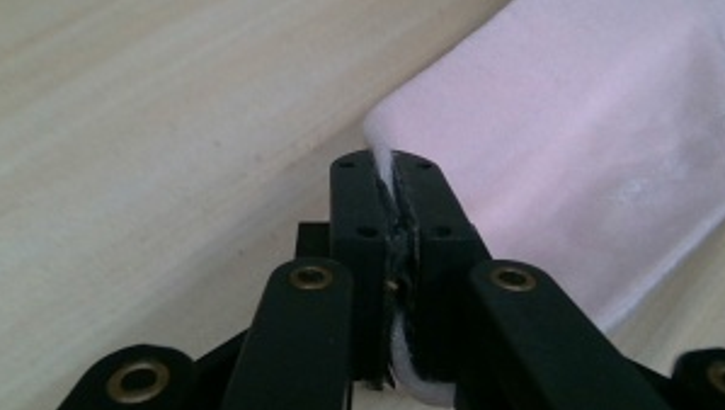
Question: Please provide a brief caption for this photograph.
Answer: Black gripper grasping soft material

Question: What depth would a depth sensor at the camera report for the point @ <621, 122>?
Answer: Approx. 12.8 centimetres

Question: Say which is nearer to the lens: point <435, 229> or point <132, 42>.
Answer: Point <435, 229>

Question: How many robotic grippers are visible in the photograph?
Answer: One gripper

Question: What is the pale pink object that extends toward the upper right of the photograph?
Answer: It appears to be a piece of soft fabric.

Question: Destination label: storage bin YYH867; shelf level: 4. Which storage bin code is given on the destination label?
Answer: The storage bin code is YYH867.

